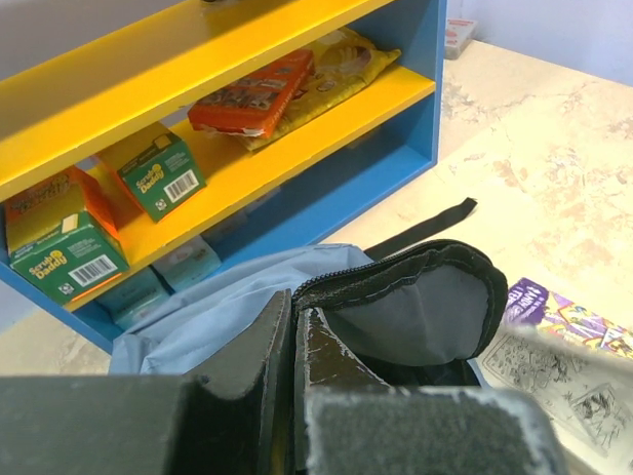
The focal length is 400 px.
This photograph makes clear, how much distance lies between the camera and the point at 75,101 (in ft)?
1.155

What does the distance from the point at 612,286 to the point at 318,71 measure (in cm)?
44.4

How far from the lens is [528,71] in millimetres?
712

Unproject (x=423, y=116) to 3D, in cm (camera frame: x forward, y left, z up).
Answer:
(55.3, -14.8, 16.8)

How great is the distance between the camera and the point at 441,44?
467mm

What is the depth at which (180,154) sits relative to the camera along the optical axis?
15.98 inches

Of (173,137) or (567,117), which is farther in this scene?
(567,117)

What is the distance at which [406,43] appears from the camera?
0.502m

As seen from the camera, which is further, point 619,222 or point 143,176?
point 619,222

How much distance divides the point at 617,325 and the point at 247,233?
1.483 ft

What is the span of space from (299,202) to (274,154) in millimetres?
136

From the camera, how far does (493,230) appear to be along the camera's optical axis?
51.4 cm

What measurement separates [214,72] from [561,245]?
17.23 inches

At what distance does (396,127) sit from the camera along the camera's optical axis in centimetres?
62.4

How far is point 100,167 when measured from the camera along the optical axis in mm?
488

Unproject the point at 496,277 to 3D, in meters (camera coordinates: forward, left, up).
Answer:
(0.197, -0.089, -0.020)

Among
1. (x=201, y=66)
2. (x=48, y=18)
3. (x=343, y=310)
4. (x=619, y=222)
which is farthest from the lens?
(x=619, y=222)

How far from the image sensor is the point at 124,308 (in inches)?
19.45

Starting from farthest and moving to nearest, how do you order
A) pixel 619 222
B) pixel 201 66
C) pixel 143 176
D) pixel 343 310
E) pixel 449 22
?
1. pixel 449 22
2. pixel 619 222
3. pixel 143 176
4. pixel 201 66
5. pixel 343 310

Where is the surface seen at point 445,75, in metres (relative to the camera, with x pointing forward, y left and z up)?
(0.750, -0.244, 0.306)

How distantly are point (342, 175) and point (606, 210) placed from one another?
353 millimetres

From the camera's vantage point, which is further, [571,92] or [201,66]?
[571,92]

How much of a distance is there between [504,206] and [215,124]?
0.386 metres
